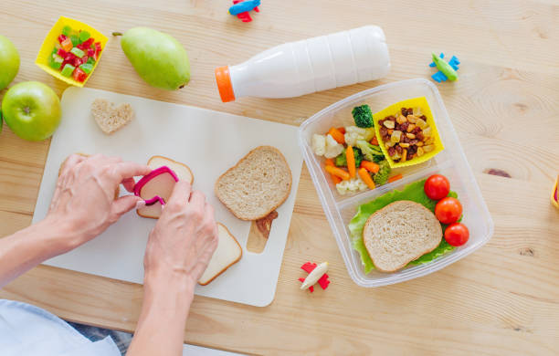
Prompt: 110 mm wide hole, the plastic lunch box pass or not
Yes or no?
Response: no

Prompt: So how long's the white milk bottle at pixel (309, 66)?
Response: 213 mm

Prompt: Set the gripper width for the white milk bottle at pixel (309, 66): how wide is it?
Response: 64 mm

